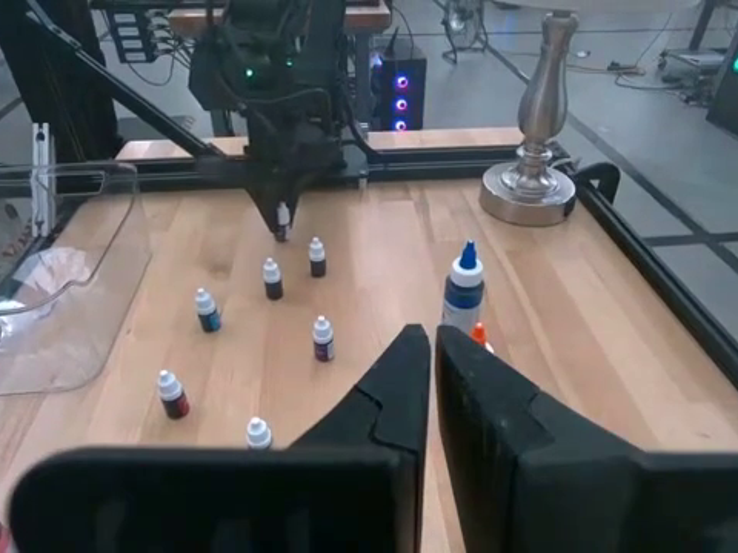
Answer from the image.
Question: Does the spot at (228,424) or the small bottles at (269,277) sit farther from the camera?
Answer: small bottles at (269,277)

Question: Range to the spot at (185,343), in inches?
Answer: 19.5

Question: The spot at (80,443) vs the spot at (608,441): is the first one farther from the camera? (yes/no)
Answer: Yes

Question: Say the depth of the spot at (42,375). I need it in inches.
Answer: 17.2

Question: Which of the spot at (189,134) and the spot at (718,102) is the camera farther from?
Answer: spot at (718,102)

